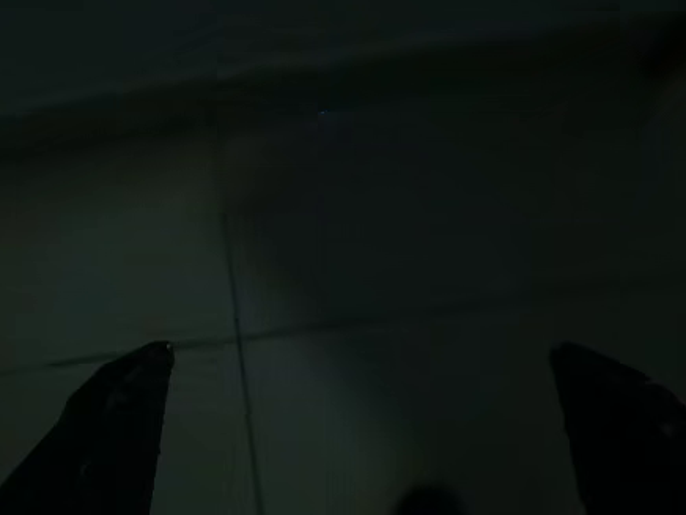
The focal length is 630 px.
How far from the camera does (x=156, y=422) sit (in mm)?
96

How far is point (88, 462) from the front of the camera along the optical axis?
0.073 m

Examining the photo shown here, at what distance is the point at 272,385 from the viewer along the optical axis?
2.228ft

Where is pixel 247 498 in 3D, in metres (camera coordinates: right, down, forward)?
(-0.098, 0.248, 0.633)

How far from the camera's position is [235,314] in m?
0.716

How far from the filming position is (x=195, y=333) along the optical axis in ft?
2.325

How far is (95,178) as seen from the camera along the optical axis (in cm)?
79.0

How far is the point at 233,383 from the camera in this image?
68.8 centimetres

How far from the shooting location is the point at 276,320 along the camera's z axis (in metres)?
0.714

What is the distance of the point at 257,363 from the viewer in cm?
69.4

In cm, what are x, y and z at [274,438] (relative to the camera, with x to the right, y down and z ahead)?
(-7.2, 19.1, 65.2)
